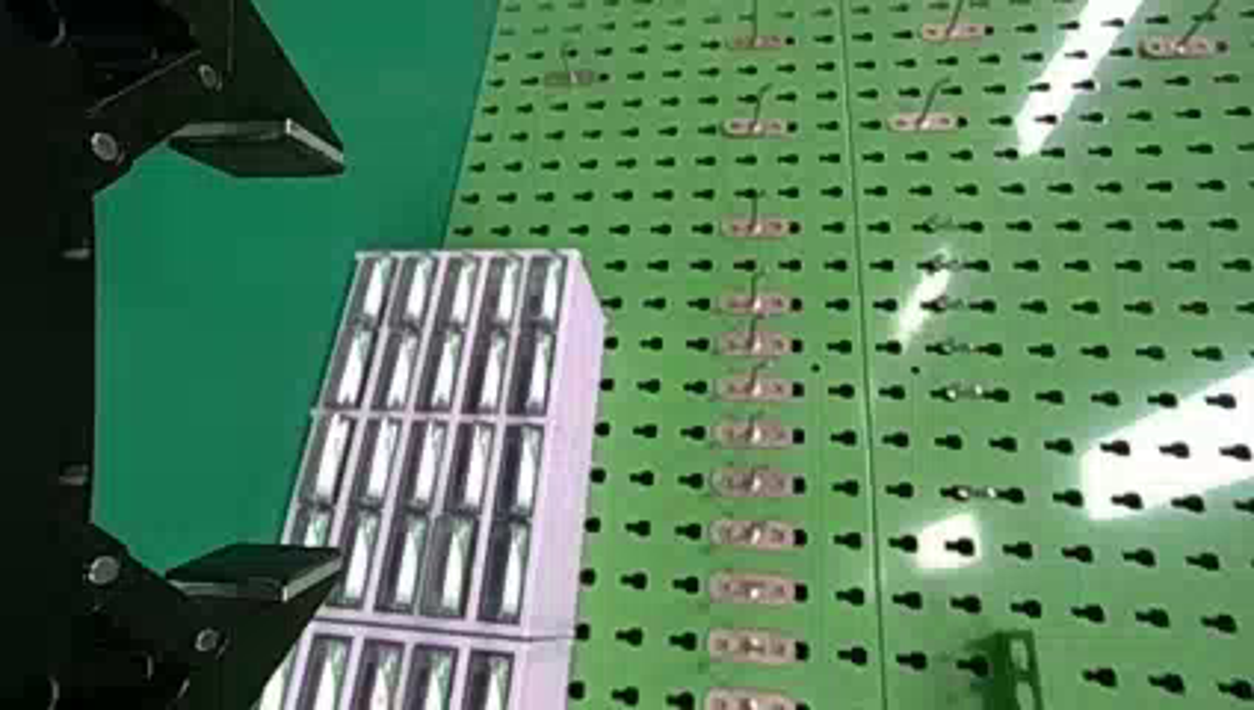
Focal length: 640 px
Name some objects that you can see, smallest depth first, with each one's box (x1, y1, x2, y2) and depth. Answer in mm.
metal pegboard hook: [710, 462, 799, 512]; 632 mm
green pegboard: [447, 0, 1254, 710]; 652 mm
metal pegboard hook: [719, 314, 793, 358]; 688 mm
metal pegboard hook: [725, 189, 793, 240]; 744 mm
metal pegboard hook: [1142, 0, 1227, 59]; 756 mm
metal pegboard hook: [890, 77, 958, 133]; 769 mm
metal pegboard hook: [725, 83, 790, 139]; 799 mm
metal pegboard hook: [920, 0, 991, 41]; 816 mm
metal pegboard hook: [731, 0, 787, 50]; 859 mm
metal pegboard hook: [544, 41, 597, 89]; 879 mm

